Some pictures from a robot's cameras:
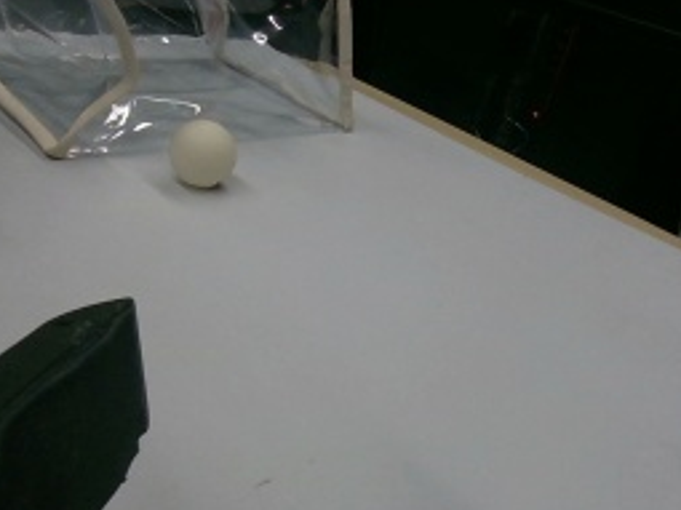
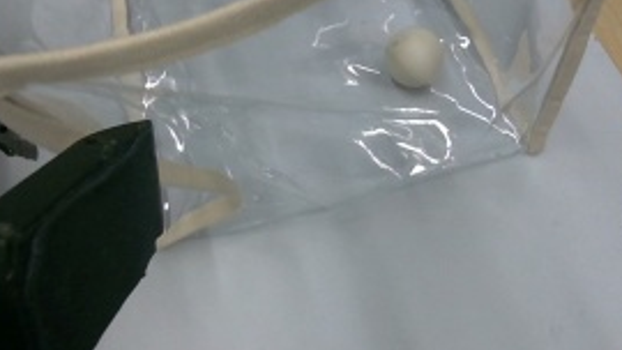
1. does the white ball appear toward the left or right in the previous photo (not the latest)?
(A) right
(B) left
B
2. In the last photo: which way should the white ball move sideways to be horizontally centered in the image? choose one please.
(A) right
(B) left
B
